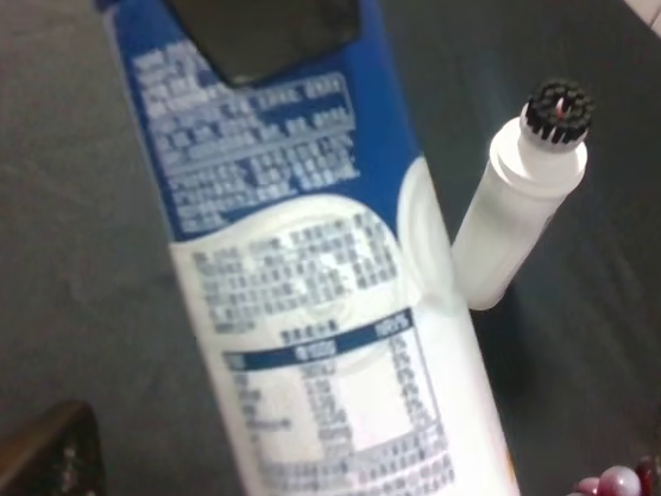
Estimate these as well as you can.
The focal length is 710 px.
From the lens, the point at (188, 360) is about 354 mm away.
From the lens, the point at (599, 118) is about 456 mm away.
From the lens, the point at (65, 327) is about 358 mm away.
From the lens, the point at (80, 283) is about 371 mm away.
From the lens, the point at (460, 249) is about 346 mm away.
